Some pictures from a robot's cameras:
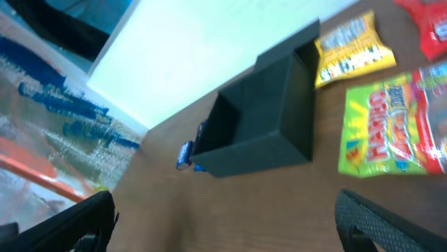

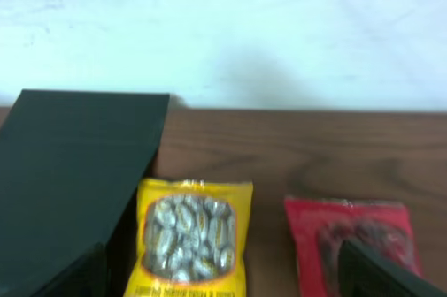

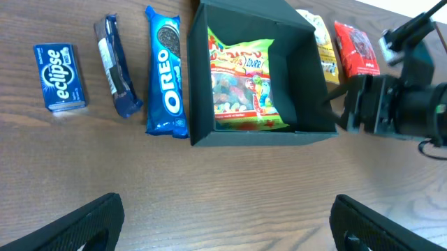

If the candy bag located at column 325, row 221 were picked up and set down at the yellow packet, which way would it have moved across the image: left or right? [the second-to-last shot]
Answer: left
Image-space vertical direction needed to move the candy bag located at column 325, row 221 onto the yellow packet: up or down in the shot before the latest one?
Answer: down
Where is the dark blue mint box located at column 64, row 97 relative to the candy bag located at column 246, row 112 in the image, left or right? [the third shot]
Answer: left
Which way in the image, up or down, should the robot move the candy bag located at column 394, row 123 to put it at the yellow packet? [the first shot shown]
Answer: up
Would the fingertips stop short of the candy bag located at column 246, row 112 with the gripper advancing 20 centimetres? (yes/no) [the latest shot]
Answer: Yes.
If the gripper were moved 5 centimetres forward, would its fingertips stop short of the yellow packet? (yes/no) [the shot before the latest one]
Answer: Yes.
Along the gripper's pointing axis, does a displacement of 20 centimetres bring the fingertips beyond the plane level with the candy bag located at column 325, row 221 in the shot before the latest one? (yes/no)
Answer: Yes.
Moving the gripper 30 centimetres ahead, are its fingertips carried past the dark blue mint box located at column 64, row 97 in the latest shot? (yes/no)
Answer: Yes.
